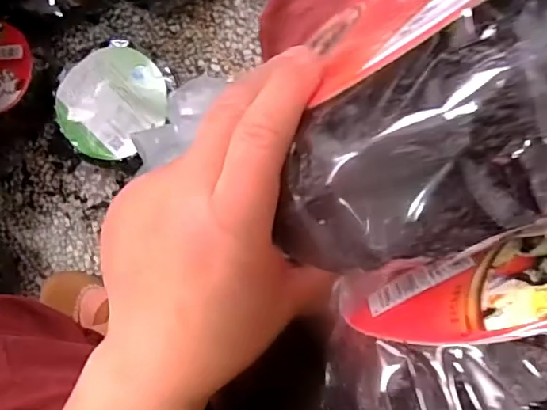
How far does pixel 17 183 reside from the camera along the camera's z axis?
2.595 ft

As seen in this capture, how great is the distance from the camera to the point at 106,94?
28.54 inches

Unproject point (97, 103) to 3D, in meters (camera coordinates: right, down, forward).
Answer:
(-0.239, -0.136, 0.725)

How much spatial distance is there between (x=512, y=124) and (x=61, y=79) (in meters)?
0.70

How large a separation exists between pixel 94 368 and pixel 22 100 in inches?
25.12

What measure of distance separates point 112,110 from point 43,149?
15.8 cm

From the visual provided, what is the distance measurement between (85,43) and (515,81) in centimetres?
78.6

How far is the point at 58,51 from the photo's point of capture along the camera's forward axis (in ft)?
2.69

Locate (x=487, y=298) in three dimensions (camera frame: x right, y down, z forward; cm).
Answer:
(6.6, 3.0, 17.4)

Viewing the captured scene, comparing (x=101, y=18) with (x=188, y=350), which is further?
(x=101, y=18)

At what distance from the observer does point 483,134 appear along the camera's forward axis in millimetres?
145

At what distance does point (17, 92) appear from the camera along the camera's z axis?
0.74 metres

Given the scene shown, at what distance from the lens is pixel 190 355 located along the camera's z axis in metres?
0.20

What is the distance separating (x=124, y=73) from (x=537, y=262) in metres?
0.65

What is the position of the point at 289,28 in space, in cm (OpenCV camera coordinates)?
(0.9, -11.2, 35.8)

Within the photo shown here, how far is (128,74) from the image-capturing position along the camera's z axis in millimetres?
722

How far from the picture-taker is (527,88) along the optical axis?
0.457 ft

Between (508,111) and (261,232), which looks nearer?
(508,111)

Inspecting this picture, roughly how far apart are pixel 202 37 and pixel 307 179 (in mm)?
682

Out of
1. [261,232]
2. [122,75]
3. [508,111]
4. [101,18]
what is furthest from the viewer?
[101,18]

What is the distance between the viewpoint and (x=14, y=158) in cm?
79.5

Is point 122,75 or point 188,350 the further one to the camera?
point 122,75

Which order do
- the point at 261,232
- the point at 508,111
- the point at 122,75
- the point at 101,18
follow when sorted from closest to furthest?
the point at 508,111 → the point at 261,232 → the point at 122,75 → the point at 101,18
